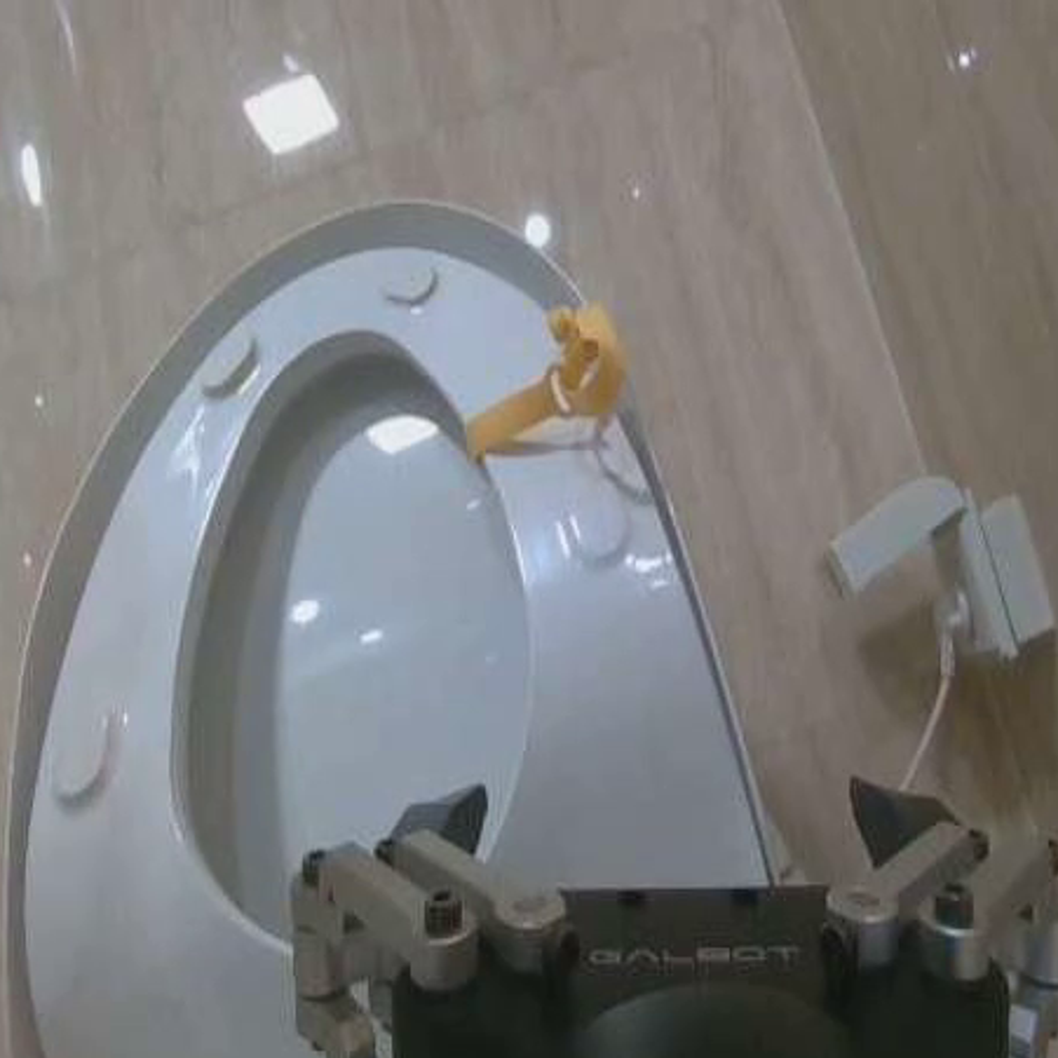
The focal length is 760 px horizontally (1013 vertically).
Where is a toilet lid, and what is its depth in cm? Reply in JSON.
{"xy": [320, 597], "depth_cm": 48.9}
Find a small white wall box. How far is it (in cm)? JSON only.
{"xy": [998, 608], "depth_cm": 59.2}
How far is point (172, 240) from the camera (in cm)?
81.5
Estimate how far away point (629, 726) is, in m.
0.372
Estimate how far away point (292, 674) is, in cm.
47.8
